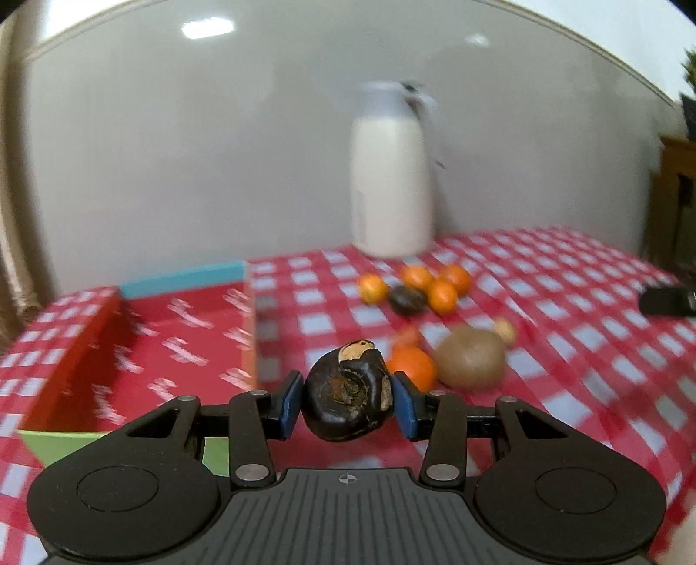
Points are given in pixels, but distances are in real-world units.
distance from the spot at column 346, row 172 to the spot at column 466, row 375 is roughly 17 inches
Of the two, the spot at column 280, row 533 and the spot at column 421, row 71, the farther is the spot at column 421, row 71.
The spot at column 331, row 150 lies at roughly 20 inches from the camera.
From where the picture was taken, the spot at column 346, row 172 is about 21 inches away.
